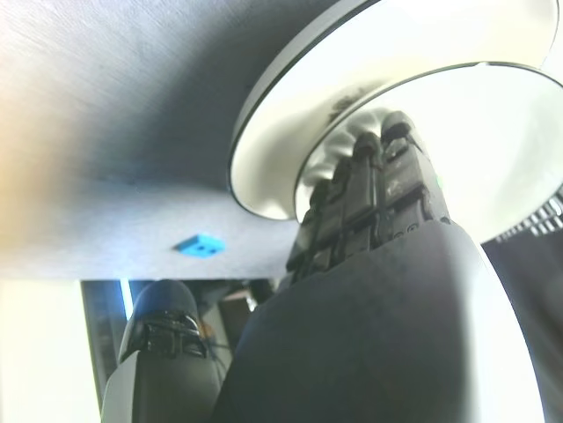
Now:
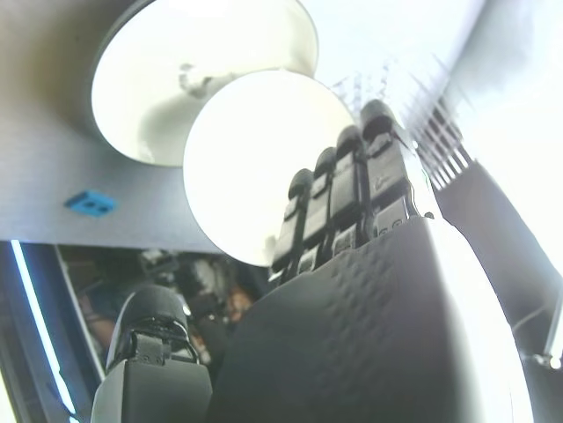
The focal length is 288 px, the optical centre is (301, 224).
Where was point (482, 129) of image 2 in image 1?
out of view
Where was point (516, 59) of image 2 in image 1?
out of view
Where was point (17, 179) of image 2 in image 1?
[130, 228]
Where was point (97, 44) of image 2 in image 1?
[247, 73]
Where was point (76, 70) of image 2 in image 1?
[214, 108]
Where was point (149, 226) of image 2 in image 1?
[250, 260]
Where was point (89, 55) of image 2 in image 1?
[234, 88]
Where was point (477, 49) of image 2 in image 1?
out of view
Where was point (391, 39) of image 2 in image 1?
out of view
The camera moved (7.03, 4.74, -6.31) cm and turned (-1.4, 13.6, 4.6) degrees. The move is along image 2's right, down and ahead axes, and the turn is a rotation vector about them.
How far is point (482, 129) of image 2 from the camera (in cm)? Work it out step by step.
Same point in image 1: out of view, so can't triangulate
Depth ≈ 49.9 cm
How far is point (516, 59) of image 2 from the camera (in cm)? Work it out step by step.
Same point in image 1: out of view, so can't triangulate
Depth ≈ 37.2 cm
